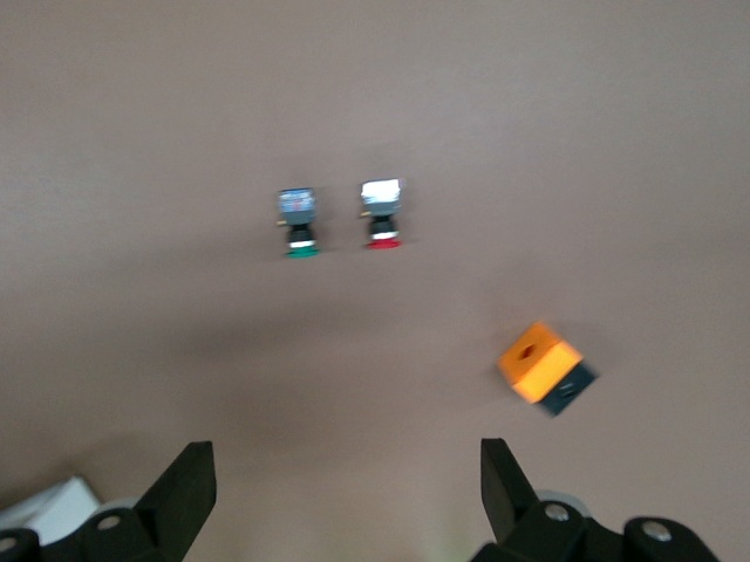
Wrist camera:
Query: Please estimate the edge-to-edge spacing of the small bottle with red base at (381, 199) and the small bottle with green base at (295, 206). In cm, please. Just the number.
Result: 5.3
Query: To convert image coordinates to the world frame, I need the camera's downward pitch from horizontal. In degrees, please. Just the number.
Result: 76
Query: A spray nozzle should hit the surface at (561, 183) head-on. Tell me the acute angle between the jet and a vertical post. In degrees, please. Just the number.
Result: 0
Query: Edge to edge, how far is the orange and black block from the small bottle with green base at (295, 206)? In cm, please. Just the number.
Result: 26.1
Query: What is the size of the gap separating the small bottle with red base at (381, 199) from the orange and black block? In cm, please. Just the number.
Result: 19.0
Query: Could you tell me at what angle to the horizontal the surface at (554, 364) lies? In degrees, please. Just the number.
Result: 9
